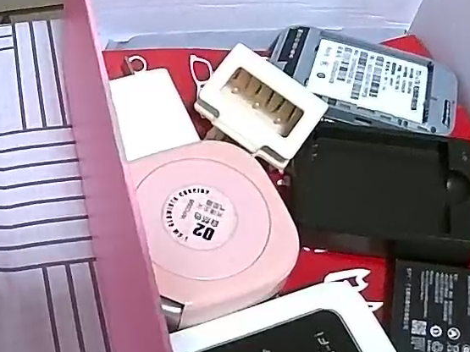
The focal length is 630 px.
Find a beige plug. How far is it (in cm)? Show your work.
Position in the image: (264, 101)
Opposite edges: (212, 73), (306, 140)
Size in pixels = √((306 − 212)² + (140 − 73)²) = 115 px
Real size ≈ 5.2 cm
Depth = focal length × real size / size in pixels = 630 × 5.2 / 115 = 28.5 cm
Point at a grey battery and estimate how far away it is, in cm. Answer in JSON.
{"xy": [378, 78], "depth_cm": 30.2}
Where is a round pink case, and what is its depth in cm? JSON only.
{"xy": [209, 231], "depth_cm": 24.4}
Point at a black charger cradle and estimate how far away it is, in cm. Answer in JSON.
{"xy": [390, 192], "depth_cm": 27.1}
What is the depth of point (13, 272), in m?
0.261
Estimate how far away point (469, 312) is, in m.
0.247
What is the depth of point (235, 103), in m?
0.277
